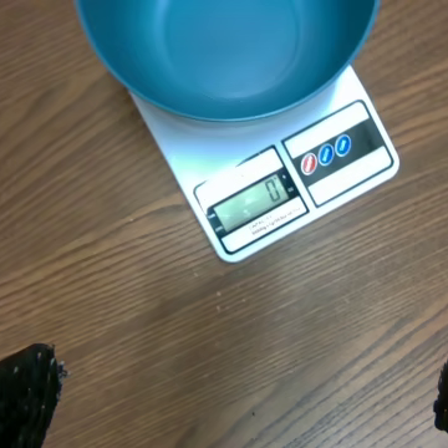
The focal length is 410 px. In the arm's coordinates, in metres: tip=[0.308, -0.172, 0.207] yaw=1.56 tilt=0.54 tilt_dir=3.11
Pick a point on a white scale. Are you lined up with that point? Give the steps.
White scale: at (268, 172)
Going straight down, the gripper lands at: (250, 293)
Error right in the image ≈ 0.012 m
Error up in the image ≈ 0.088 m
Image right, in the arm's axes = (cos(yaw), sin(yaw)) = (cos(1.56), sin(1.56)) = (0.011, 1.000)
Image up, in the arm's axes = (-sin(yaw), cos(yaw)) = (-1.000, 0.011)
Move = error right · image right + error up · image up = 0.012 · (0.011, 1.000) + 0.088 · (-1.000, 0.011) = (-0.088, 0.013) m
Target = tip + move = (0.308, -0.172) + (-0.088, 0.013) = (0.220, -0.159) m
Distance to move = √((-0.088)² + 0.013²) = 0.089 m
Lined up (within 0.02 m)? 0.089 ≥ 0.02, so no
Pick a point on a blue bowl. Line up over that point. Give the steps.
Blue bowl: at (225, 60)
Going straight down, the gripper lands at: (250, 293)
Error right in the image ≈ -0.019 m
Error up in the image ≈ 0.164 m
Image right, in the arm's axes = (cos(yaw), sin(yaw)) = (cos(1.56), sin(1.56)) = (0.011, 1.000)
Image up, in the arm's axes = (-sin(yaw), cos(yaw)) = (-1.000, 0.011)
Move = error right · image right + error up · image up = -0.019 · (0.011, 1.000) + 0.164 · (-1.000, 0.011) = (-0.164, -0.017) m
Target = tip + move = (0.308, -0.172) + (-0.164, -0.017) = (0.144, -0.189) m
Distance to move = √((-0.164)² + (-0.017)²) = 0.165 m
Lined up already (within 0.02 m)? 0.165 ≥ 0.02, so no
